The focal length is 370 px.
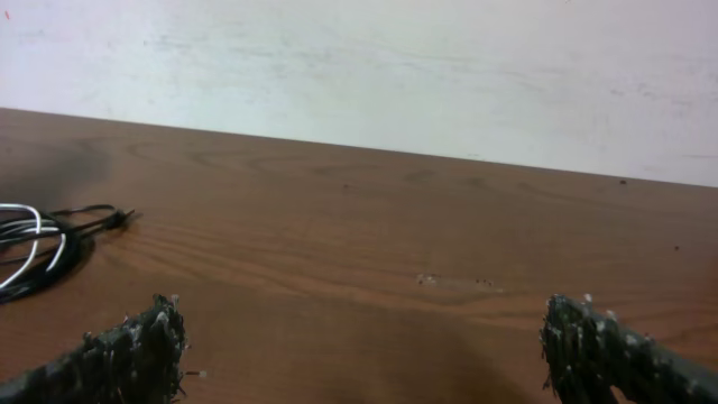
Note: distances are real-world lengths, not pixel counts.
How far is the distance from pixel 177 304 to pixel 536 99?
0.533 metres

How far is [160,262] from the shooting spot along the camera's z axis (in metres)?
0.350

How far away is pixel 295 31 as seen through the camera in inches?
20.94

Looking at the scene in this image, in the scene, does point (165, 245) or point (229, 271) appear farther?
point (165, 245)

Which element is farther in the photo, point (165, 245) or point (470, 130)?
point (470, 130)

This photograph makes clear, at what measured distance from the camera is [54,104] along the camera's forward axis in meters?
0.657

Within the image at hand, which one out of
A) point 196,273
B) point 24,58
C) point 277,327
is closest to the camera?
point 277,327

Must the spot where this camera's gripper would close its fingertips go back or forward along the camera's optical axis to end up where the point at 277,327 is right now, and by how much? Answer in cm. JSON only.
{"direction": "forward", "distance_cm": 19.9}

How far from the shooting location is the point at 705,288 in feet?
1.198

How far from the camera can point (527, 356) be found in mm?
285

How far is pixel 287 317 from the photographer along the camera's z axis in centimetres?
30.4

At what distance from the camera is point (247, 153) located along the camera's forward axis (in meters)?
0.570

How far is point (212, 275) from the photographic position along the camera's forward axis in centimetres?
33.9

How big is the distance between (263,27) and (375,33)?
0.167 metres

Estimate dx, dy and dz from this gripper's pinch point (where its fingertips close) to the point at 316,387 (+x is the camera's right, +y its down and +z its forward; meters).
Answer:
(-0.027, 0.096, 0.158)

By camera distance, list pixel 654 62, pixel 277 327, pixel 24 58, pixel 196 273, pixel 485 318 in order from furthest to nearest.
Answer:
pixel 24 58 > pixel 654 62 > pixel 196 273 > pixel 485 318 > pixel 277 327

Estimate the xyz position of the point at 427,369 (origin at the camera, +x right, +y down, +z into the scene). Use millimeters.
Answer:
(54, 126, 270)

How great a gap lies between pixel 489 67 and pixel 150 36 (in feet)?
1.710

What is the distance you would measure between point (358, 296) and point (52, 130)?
614mm

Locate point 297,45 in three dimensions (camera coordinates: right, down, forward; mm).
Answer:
(-86, -231, 540)

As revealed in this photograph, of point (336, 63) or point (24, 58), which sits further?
point (24, 58)

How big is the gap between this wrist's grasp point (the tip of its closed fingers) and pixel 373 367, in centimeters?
19.6

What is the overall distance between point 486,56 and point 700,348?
1.326 feet

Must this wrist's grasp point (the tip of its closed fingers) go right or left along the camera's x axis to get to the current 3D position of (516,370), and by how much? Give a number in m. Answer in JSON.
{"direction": "right", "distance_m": 0.122}

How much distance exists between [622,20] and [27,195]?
2.567ft

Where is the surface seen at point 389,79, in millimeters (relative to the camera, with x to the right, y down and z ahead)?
(51, -182, 546)

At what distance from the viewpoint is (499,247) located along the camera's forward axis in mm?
402
